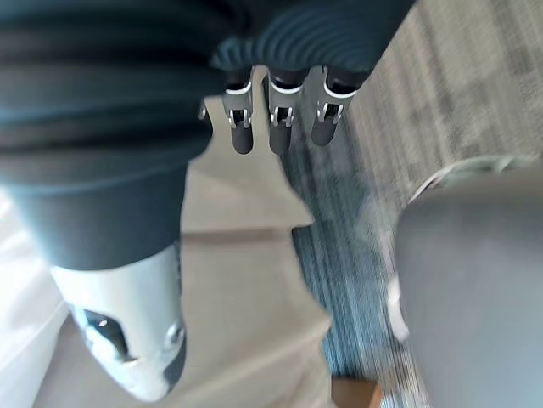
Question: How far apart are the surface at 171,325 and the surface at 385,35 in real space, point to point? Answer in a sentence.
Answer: A string stretched from the surface at 171,325 to the surface at 385,35 would measure 4.3 inches.

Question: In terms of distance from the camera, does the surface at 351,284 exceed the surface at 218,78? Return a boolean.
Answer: true

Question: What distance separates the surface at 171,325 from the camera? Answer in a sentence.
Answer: The depth of the surface at 171,325 is 3.1 inches.

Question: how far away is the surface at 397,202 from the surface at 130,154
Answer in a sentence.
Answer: The Euclidean distance from the surface at 130,154 to the surface at 397,202 measures 23.2 inches.

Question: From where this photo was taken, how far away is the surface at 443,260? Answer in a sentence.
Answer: The camera's distance to the surface at 443,260 comes out to 5.3 inches.

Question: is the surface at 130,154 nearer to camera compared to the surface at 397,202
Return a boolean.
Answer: true

